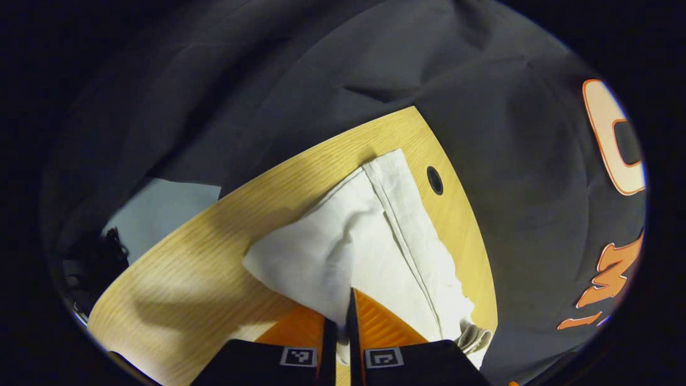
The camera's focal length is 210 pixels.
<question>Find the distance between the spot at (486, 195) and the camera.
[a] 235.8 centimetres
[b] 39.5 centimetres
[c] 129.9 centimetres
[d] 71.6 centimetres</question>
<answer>b</answer>
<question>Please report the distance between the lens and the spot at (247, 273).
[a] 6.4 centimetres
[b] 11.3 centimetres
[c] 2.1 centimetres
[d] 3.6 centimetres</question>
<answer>b</answer>
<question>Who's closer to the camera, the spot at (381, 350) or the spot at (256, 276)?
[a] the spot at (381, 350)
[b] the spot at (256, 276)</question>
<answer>a</answer>
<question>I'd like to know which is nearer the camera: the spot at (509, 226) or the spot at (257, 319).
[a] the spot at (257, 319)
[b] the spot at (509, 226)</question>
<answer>a</answer>
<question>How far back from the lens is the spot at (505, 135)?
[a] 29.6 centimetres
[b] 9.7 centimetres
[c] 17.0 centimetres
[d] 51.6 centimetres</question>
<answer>a</answer>
